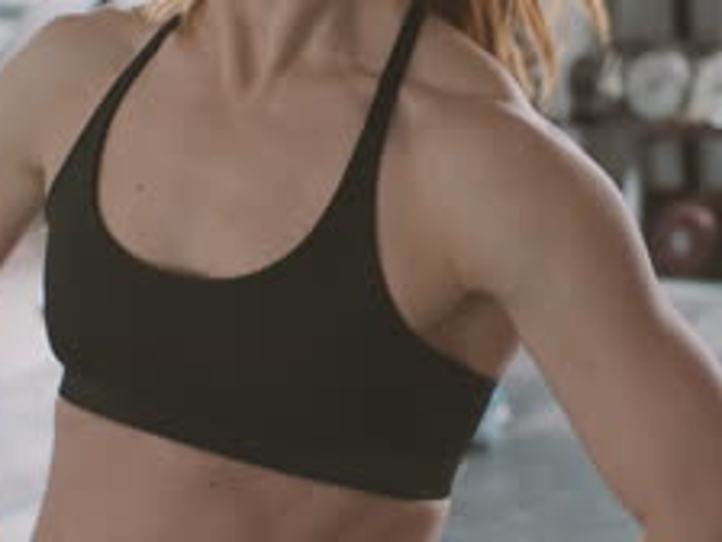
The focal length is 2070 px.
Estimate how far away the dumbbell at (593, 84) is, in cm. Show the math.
Edges: (596, 48), (596, 119)
True size ≈ 17.8 cm
Apparent size = 119 − 48 = 71 px
Depth = focal length × true size ÷ apparent size = 2070 × 17.8 ÷ 71 = 519.0 cm
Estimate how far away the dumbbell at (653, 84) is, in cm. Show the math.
Edges: (658, 48), (658, 120)
True size ≈ 18.3 cm
Apparent size = 120 − 48 = 72 px
Depth = focal length × true size ÷ apparent size = 2070 × 18.3 ÷ 72 = 526.1 cm
